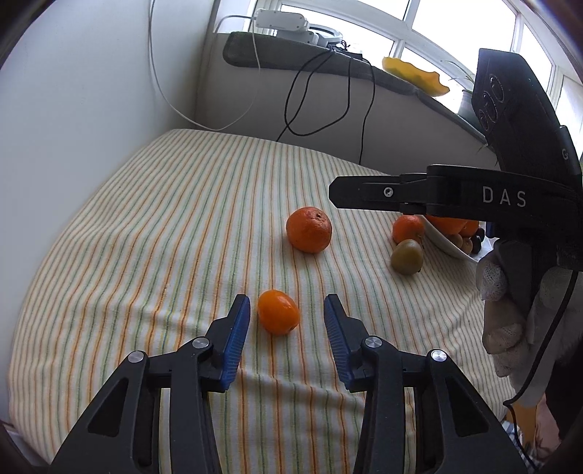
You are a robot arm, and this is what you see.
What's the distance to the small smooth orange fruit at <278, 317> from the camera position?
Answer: Approximately 122 mm
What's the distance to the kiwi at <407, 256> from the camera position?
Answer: Approximately 187 mm
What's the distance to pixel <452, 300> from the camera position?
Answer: Approximately 184 mm
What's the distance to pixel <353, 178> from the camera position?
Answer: Approximately 117 mm
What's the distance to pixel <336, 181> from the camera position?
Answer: Approximately 123 mm
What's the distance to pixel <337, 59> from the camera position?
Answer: Approximately 334 mm
